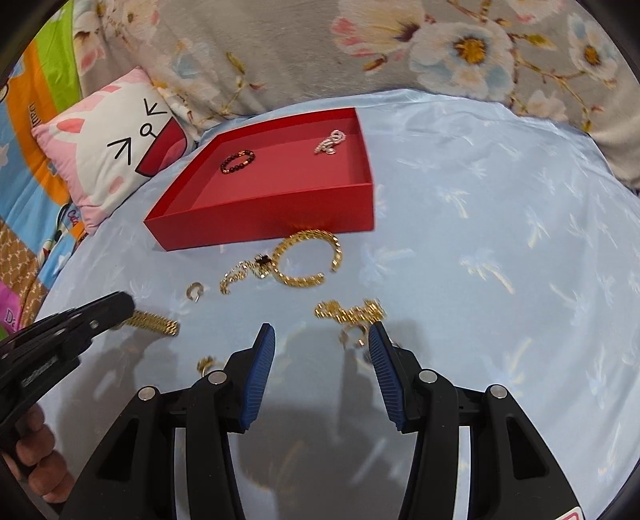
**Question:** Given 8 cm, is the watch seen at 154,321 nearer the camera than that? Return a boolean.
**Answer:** false

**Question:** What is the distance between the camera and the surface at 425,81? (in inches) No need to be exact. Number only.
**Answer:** 14

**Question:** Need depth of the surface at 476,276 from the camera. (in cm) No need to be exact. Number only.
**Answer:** 17

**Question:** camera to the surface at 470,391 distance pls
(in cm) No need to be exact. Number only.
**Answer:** 7

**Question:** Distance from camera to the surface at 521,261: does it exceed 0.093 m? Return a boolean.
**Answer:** true

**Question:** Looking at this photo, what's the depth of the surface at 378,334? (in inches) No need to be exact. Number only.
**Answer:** 4

